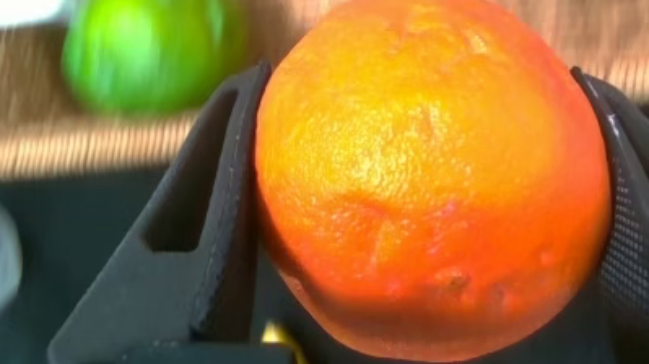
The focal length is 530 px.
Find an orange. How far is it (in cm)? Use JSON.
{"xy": [435, 177], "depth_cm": 7.6}
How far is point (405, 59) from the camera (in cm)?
8.6
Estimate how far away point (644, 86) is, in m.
0.189
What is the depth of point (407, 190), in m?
0.076
